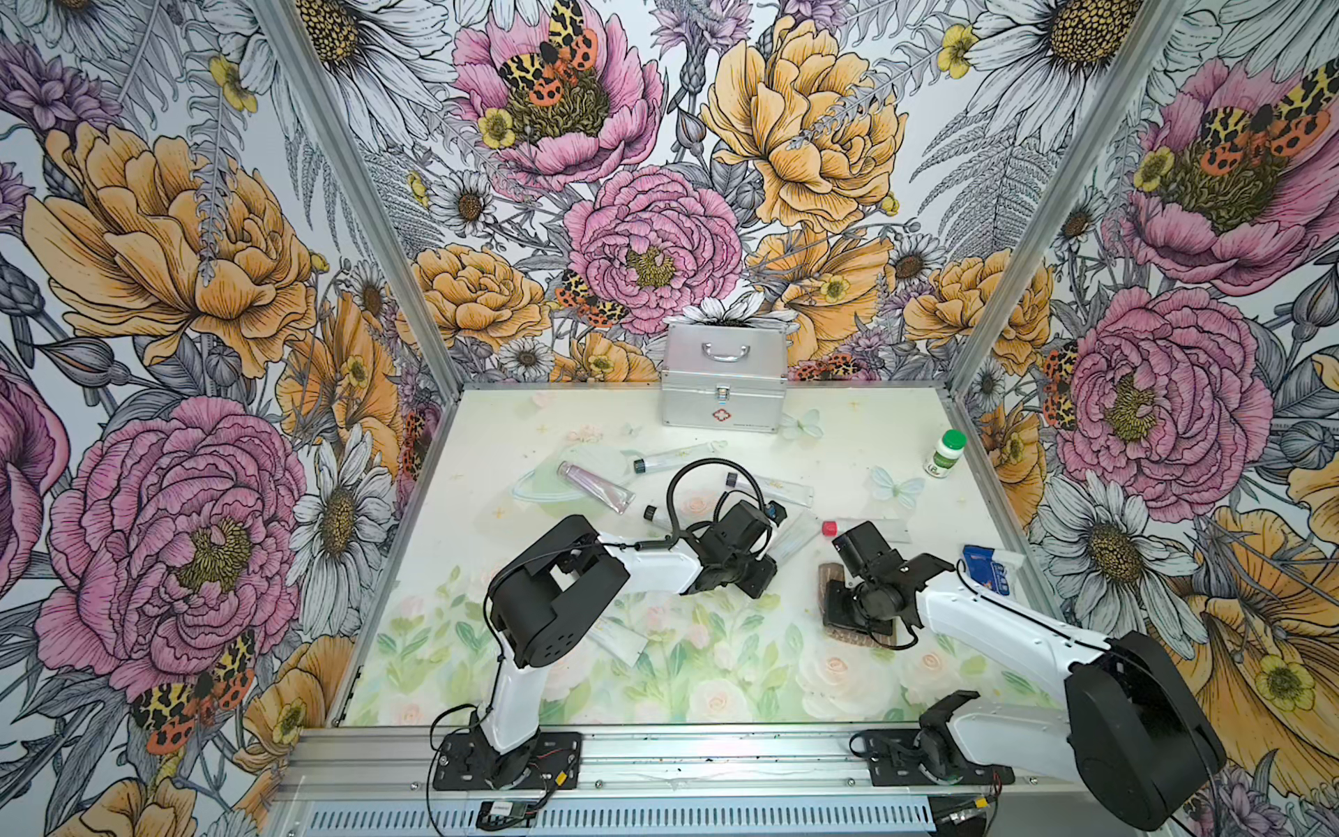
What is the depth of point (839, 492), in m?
1.050
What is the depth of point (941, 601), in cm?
58.3
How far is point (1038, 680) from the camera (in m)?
0.491
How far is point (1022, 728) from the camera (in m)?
0.548
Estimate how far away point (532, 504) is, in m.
1.034
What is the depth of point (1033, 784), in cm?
73.8
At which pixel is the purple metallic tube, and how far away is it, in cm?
(609, 494), 104.0 cm
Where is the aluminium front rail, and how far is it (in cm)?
(618, 762), 77.0 cm
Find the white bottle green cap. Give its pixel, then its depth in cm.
(948, 449), 101.1 cm
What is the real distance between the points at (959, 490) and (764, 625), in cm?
49.7
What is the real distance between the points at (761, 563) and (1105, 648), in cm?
45.3
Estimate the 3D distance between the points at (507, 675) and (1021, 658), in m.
0.511
